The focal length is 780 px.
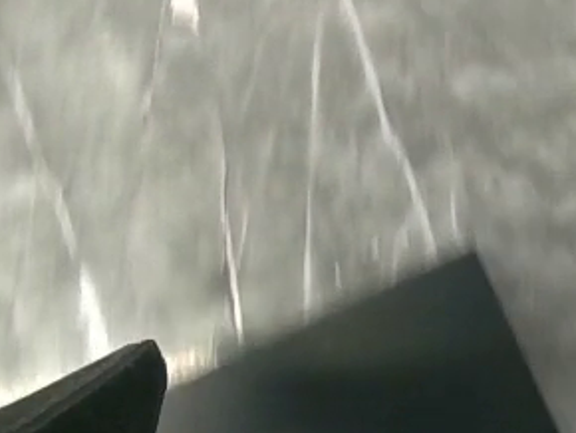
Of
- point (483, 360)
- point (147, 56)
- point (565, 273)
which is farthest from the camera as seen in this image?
point (147, 56)

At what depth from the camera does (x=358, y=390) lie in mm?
196

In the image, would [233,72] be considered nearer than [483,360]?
No

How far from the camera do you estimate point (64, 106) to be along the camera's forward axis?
24.1 cm

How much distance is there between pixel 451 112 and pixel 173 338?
10.5 cm

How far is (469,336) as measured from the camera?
0.196 m

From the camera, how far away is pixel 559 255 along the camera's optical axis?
0.221 meters

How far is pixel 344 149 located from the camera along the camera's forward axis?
0.231 m

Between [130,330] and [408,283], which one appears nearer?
[408,283]

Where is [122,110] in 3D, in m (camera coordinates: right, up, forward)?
(-0.047, 0.030, 0.239)

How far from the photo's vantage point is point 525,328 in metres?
0.219

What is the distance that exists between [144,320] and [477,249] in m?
0.098

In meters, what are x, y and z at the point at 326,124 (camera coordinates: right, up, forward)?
(0.012, 0.027, 0.233)

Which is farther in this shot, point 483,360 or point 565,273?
point 565,273

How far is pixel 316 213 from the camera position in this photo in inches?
9.03

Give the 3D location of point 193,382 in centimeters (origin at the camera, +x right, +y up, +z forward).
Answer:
(-2.3, -4.2, 20.1)

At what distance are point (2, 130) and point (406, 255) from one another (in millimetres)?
122

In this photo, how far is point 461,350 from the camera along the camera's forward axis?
0.641 feet

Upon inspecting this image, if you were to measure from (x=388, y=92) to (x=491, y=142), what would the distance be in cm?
3.4

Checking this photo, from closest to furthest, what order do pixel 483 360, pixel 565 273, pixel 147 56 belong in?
pixel 483 360 < pixel 565 273 < pixel 147 56

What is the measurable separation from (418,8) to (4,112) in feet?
0.409

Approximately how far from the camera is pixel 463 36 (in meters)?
0.234

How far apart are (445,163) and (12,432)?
155 mm
